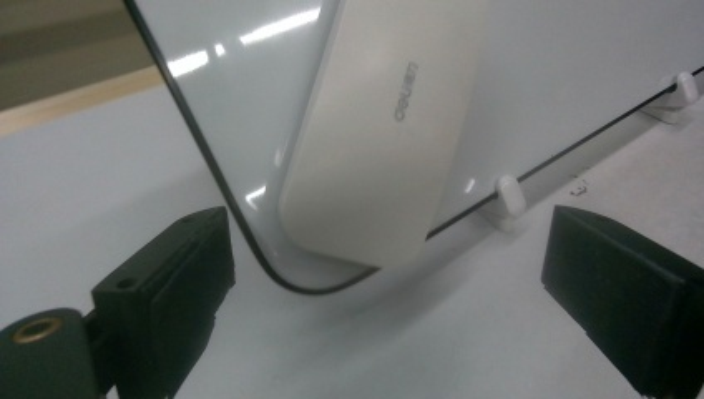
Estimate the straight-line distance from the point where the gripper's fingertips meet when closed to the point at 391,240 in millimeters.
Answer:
42

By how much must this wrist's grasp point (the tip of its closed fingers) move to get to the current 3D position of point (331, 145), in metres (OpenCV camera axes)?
(-0.018, -0.028, 0.025)

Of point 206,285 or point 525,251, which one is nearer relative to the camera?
point 206,285

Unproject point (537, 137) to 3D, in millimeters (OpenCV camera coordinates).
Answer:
(104, -35, 201)

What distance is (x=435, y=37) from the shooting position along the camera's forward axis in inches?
5.83

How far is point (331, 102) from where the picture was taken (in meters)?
0.136

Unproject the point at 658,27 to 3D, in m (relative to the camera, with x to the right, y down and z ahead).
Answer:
(0.201, -0.113, 0.236)

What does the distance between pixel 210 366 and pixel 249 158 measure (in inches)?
4.03

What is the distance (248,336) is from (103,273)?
0.098 m

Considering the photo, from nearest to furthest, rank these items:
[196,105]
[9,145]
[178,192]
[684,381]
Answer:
[684,381] < [196,105] < [178,192] < [9,145]

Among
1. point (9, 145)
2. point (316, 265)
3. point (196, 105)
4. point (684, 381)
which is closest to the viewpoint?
point (684, 381)

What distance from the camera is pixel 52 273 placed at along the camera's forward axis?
207mm

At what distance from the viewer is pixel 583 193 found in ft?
0.734

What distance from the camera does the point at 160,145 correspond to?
0.900ft

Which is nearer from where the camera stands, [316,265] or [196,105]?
[196,105]

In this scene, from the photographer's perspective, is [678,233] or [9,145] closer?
[678,233]

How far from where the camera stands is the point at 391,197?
0.487ft

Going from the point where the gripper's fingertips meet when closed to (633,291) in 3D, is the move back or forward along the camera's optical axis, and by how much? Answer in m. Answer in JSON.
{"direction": "back", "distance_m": 0.046}

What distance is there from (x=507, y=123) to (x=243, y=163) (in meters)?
0.138

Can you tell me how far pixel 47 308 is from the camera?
19.3 centimetres

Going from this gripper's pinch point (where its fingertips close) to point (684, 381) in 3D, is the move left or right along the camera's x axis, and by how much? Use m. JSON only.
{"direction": "right", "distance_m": 0.047}

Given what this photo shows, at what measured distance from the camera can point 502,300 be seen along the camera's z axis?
0.183 metres

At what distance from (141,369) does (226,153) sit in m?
0.093

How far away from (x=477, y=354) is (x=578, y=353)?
1.82 inches

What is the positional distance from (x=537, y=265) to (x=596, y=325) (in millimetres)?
128

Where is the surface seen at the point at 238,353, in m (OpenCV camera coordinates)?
(-0.055, 0.074, 0.173)

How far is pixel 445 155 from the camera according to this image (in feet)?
0.499
